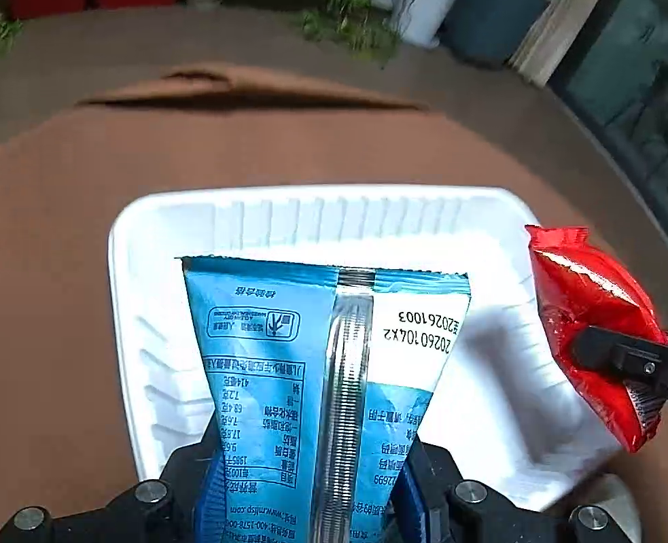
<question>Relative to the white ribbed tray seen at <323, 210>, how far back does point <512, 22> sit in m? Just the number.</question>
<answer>1.315</answer>
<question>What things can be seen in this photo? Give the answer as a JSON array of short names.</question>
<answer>["blue packet", "red packet", "white tray", "brown surface", "black grippers", "green plants"]</answer>
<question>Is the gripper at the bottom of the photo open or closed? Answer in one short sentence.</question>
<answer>It seems to be closed around a blue packet.</answer>
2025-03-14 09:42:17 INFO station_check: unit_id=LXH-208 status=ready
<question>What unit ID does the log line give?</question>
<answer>LXH-208</answer>
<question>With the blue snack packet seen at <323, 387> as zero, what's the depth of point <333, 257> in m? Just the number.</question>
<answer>0.192</answer>
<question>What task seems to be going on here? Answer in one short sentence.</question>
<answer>Packets seem to be being moved into or out of a white tray.</answer>
